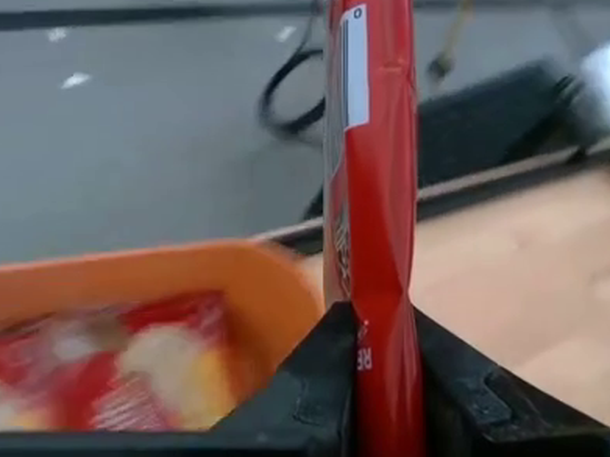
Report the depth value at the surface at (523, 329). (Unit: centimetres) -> That's 46.9 cm.
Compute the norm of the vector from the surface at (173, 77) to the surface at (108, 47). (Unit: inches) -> Estimated: 7.7 in.
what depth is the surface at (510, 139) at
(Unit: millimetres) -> It's about 1004 mm away.
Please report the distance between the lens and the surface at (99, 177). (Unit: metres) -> It's roughly 1.289 m from the lens.
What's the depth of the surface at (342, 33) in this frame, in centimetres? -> Its depth is about 10.1 cm.
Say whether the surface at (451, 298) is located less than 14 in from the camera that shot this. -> No
